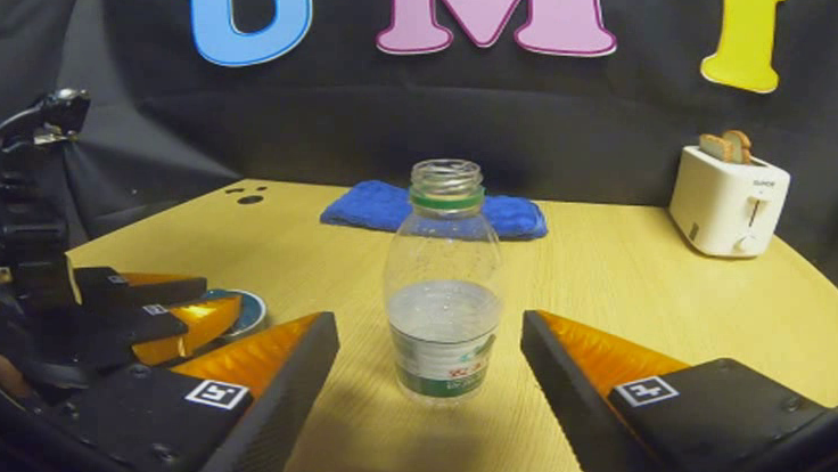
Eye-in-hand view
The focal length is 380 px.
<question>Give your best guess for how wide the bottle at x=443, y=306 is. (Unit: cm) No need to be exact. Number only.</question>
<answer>6</answer>
